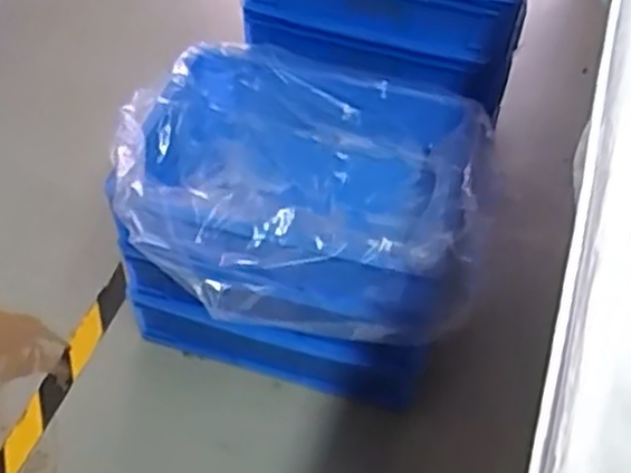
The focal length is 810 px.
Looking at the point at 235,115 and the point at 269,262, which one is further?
the point at 235,115

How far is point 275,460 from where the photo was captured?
107.4 centimetres

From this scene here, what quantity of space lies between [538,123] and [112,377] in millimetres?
985

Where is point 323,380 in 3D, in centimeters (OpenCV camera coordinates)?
(1.0, 19.5, 111.8)

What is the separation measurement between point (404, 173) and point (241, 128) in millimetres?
247

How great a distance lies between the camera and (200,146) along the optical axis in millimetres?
1104

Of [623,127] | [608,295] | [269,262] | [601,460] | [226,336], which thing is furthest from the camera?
[226,336]

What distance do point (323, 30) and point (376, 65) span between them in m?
0.092

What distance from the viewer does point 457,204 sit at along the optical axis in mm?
927

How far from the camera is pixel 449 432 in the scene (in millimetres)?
1073

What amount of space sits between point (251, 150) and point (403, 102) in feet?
0.720

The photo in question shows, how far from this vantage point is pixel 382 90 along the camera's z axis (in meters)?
1.085

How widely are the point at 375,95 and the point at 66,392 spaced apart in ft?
1.904

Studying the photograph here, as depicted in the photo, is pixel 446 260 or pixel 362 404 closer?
pixel 446 260

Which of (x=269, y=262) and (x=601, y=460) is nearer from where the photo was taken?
(x=601, y=460)

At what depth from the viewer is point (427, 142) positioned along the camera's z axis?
109.0 centimetres

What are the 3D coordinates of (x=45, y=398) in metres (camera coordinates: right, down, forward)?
(-0.364, 0.218, 1.107)

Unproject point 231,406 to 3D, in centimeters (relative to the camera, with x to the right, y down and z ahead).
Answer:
(-11.3, 22.8, 111.0)

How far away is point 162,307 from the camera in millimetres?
1098

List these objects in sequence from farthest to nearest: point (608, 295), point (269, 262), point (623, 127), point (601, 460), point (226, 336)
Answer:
point (226, 336), point (269, 262), point (623, 127), point (608, 295), point (601, 460)

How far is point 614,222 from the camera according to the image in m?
0.350

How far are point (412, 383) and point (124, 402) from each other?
380 mm

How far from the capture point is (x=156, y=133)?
104.9cm
